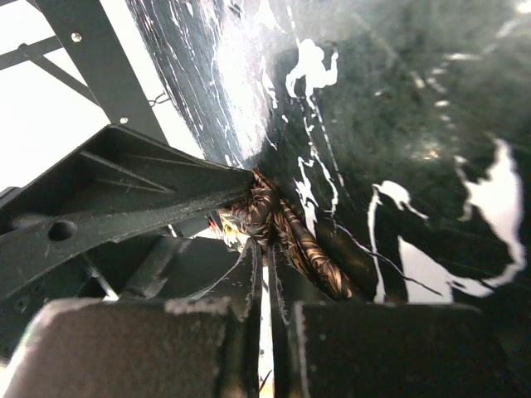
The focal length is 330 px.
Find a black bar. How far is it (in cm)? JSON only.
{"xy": [98, 55], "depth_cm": 32.8}
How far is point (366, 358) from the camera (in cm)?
3.1
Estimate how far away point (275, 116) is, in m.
0.096
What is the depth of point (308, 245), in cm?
12.0
